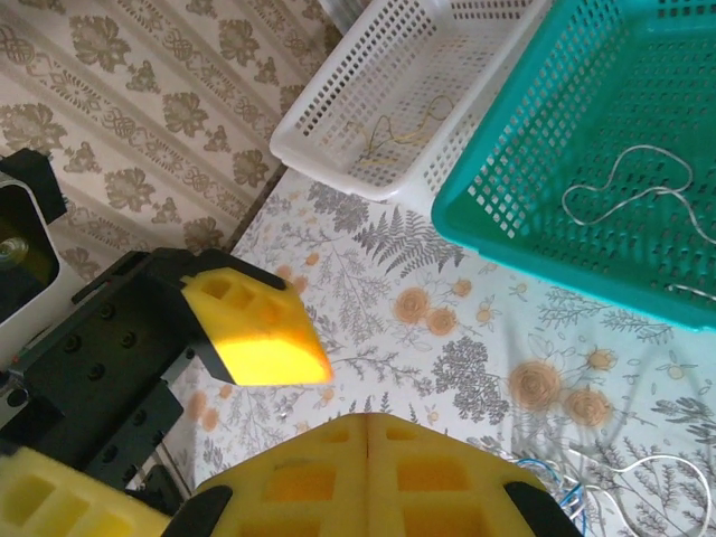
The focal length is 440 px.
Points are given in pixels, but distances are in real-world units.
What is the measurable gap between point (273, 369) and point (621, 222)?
0.335m

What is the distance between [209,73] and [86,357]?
2.042 feet

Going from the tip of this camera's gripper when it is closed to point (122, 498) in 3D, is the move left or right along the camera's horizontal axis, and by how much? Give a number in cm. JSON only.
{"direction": "left", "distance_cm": 6.4}

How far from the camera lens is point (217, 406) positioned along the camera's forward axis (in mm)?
554

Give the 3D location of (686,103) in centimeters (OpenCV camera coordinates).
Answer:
(29.0, -14.7, 38.5)

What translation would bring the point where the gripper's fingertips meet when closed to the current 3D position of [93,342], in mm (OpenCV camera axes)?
(-97, -9, 61)

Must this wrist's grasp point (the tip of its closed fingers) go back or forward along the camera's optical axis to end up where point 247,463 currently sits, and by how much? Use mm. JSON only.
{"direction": "back", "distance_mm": 23}

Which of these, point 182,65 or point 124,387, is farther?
point 182,65

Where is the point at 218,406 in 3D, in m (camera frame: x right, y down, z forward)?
(-0.181, 0.176, 0.553)

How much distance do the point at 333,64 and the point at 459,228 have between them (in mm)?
355

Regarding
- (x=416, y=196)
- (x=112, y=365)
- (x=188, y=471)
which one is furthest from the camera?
(x=188, y=471)

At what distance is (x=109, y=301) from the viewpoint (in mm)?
159

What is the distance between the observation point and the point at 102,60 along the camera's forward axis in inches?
22.51

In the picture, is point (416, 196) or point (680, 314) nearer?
point (680, 314)

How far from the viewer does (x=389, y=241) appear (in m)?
0.517

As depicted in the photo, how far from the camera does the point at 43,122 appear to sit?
21.76 inches

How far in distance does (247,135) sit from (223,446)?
0.487 meters

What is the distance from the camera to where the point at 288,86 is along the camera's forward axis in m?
0.751

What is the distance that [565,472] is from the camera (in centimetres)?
31.6

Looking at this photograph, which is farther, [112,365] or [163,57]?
[163,57]

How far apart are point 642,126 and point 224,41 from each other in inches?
22.82

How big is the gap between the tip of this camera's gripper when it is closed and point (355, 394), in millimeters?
367

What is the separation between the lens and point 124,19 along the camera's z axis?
573mm

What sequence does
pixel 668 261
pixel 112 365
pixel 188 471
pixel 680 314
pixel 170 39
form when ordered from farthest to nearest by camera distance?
1. pixel 170 39
2. pixel 188 471
3. pixel 668 261
4. pixel 680 314
5. pixel 112 365

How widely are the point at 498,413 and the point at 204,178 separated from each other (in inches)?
22.61

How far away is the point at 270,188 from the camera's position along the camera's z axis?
79.2cm

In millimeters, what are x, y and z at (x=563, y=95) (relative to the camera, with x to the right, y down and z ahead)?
(189, -162, 406)
